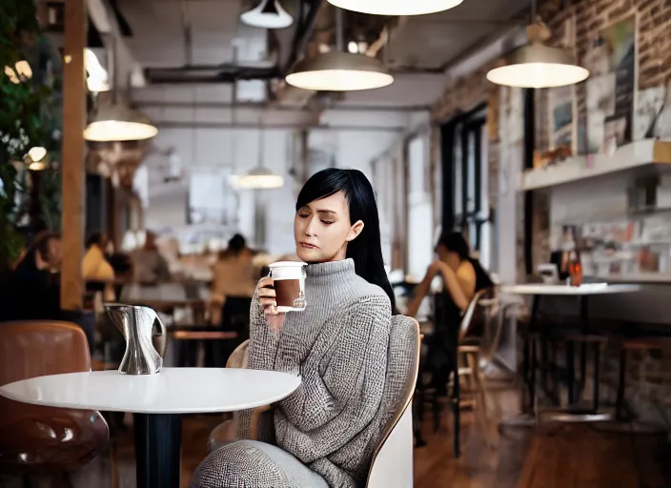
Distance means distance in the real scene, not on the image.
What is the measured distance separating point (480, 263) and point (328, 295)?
8.19ft

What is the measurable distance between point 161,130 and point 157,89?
0.74ft

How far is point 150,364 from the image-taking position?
7.49 ft

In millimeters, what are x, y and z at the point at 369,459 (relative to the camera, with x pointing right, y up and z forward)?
(84, -534, 2264)

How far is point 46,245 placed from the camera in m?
4.93

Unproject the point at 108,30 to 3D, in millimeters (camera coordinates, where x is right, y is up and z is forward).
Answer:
(-1243, 1165, 5000)

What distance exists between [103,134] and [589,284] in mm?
2719

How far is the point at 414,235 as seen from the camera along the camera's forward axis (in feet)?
15.9

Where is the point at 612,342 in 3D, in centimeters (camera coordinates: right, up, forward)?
(134, -48, 441)

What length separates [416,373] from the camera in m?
2.27

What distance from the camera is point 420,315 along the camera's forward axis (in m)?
4.66

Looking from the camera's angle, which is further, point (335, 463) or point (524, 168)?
point (524, 168)

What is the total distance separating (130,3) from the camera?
5.00 meters

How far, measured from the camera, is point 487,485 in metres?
4.13

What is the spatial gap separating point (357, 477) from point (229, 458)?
353mm

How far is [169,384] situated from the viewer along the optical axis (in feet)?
6.83

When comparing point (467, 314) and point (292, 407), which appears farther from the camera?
point (467, 314)

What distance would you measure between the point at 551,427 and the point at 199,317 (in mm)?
1931

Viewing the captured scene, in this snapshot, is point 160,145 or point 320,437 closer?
point 320,437

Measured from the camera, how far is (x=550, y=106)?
15.1ft

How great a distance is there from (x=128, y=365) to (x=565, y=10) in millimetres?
3170
